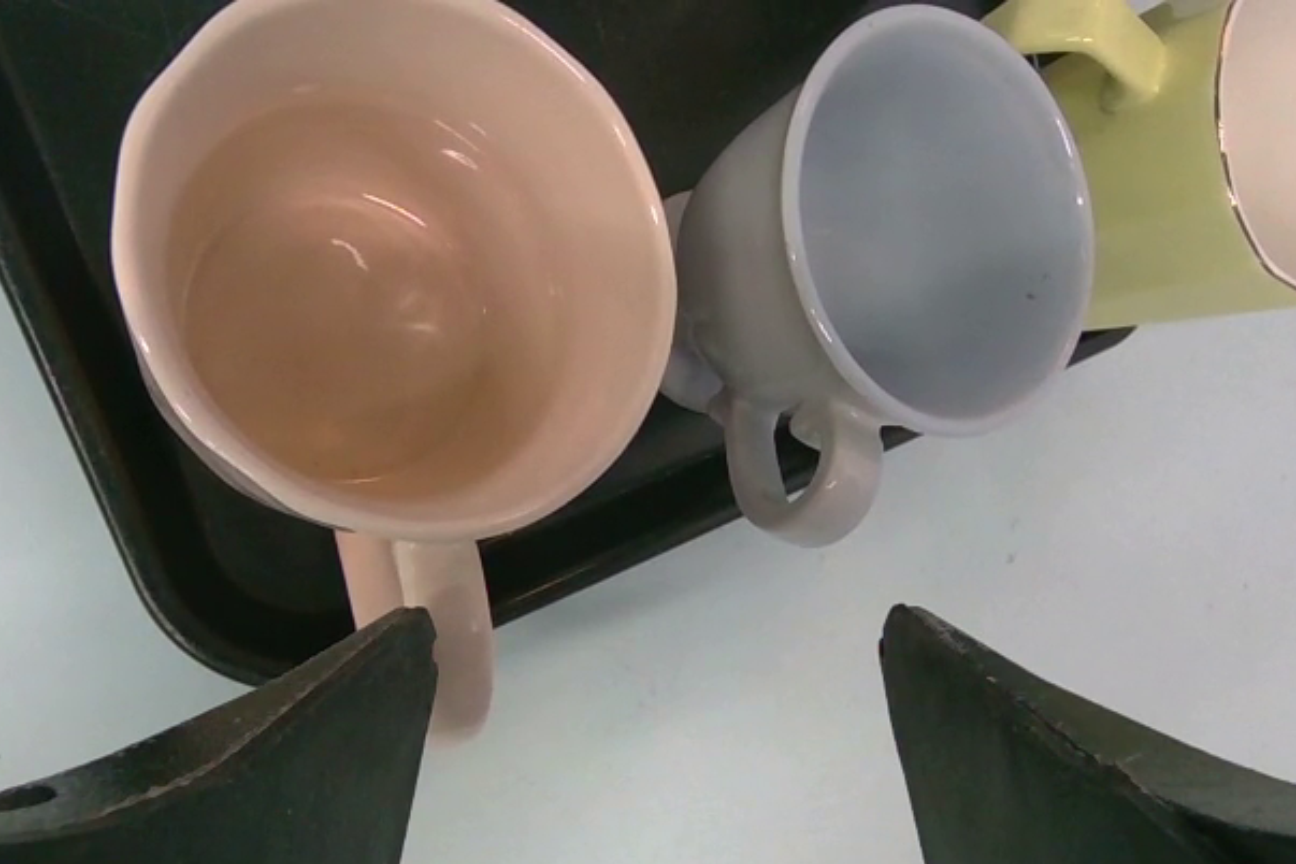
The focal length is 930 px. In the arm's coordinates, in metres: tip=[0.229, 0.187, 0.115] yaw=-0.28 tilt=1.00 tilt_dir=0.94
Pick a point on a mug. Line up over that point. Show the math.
Mug: at (390, 248)
Where the gripper would land: (502, 600)
Offset right in the picture ≈ -0.023 m
Offset up in the picture ≈ 0.085 m
Picture right, in the arm's axes = (cos(yaw), sin(yaw)) = (cos(-0.28), sin(-0.28)) = (0.961, -0.276)
Picture up, in the arm's axes = (-sin(yaw), cos(yaw)) = (0.276, 0.961)
Move = offset right · picture right + offset up · picture up = -0.023 · (0.961, -0.276) + 0.085 · (0.276, 0.961) = (0.001, 0.088) m
Goal = tip + move = (0.229, 0.187) + (0.001, 0.088) = (0.230, 0.275) m
Length of the move = √(0.001² + 0.088²) = 0.088 m
Lined up already (within 0.02 m)? 0.088 ≥ 0.02, so no
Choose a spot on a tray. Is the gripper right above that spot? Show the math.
Tray: at (29, 69)
Where the gripper would land: (502, 600)
Offset right in the picture ≈ -0.098 m
Offset up in the picture ≈ 0.111 m
Picture right, in the arm's axes = (cos(yaw), sin(yaw)) = (cos(-0.28), sin(-0.28)) = (0.961, -0.276)
Picture up, in the arm's axes = (-sin(yaw), cos(yaw)) = (0.276, 0.961)
Move = offset right · picture right + offset up · picture up = -0.098 · (0.961, -0.276) + 0.111 · (0.276, 0.961) = (-0.064, 0.134) m
Goal = tip + move = (0.229, 0.187) + (-0.064, 0.134) = (0.165, 0.321) m
Length of the move = √((-0.064)² + 0.134²) = 0.148 m
Lined up (within 0.02 m)? 0.148 ≥ 0.02, so no
